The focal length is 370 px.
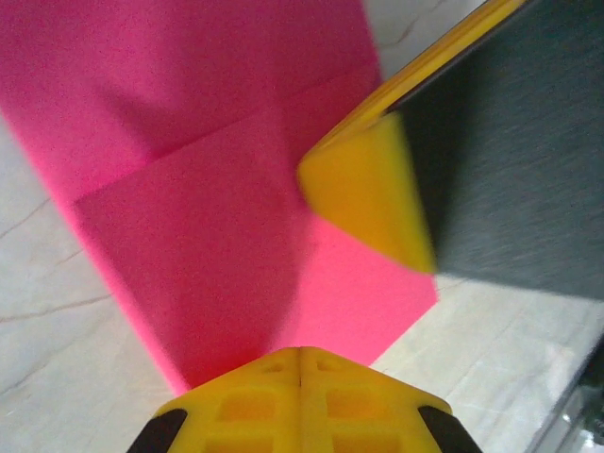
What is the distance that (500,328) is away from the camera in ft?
0.590

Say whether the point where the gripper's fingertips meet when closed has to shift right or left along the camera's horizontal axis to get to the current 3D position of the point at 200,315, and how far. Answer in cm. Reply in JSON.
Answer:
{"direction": "left", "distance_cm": 2.4}

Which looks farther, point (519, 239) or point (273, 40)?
point (273, 40)

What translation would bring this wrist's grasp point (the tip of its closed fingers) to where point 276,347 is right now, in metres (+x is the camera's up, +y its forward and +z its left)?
(0.001, 0.011, 0.007)

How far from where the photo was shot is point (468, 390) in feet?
0.557

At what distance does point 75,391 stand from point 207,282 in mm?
35

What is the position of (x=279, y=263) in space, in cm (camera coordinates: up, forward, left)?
(-1.0, 10.1, 0.5)

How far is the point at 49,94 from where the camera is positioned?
0.068m

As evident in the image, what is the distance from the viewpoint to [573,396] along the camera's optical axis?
0.828 ft

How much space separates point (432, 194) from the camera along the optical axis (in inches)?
2.64

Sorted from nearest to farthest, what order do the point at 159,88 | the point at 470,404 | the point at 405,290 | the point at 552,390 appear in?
1. the point at 159,88
2. the point at 405,290
3. the point at 470,404
4. the point at 552,390

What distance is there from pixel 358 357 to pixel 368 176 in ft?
0.243

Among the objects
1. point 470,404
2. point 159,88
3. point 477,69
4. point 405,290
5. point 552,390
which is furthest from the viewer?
point 552,390

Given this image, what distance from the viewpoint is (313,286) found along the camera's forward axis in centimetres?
10.8

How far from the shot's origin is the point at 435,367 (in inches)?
5.99

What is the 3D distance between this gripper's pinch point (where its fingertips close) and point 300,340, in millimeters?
16

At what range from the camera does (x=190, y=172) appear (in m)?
0.084

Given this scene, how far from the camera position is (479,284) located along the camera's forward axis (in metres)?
0.163

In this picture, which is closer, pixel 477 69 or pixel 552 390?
pixel 477 69

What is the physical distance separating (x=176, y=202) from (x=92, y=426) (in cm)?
5.2

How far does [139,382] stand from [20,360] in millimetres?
24

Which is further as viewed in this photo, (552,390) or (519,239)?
(552,390)

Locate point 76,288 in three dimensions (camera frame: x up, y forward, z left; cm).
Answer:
(-1.2, 7.4, 4.5)

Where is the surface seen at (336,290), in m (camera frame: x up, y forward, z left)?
(-0.019, 0.114, -0.012)

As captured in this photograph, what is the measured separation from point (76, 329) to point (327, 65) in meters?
0.089

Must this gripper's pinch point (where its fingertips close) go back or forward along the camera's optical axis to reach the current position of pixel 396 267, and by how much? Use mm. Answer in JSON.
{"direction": "forward", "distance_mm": 36}
